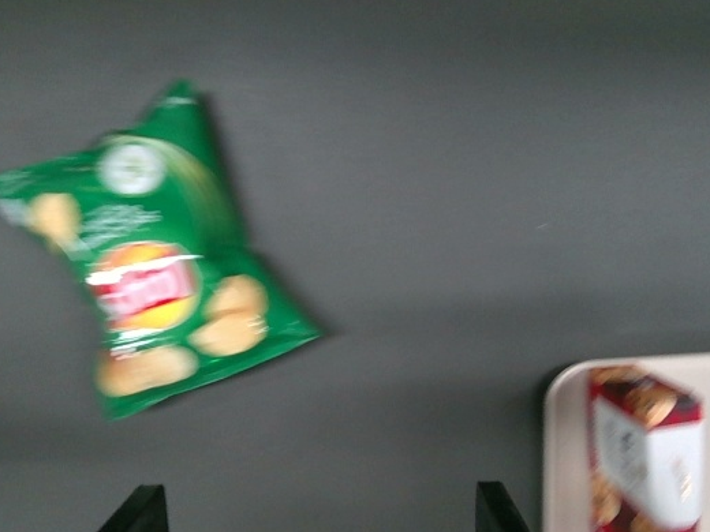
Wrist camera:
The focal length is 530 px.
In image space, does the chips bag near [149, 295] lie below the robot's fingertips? No.
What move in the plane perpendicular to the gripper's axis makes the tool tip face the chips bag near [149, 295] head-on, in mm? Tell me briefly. 135 millimetres left and 30 millimetres up, then it's aligned.
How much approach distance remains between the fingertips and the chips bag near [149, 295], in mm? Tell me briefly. Still 224 millimetres.
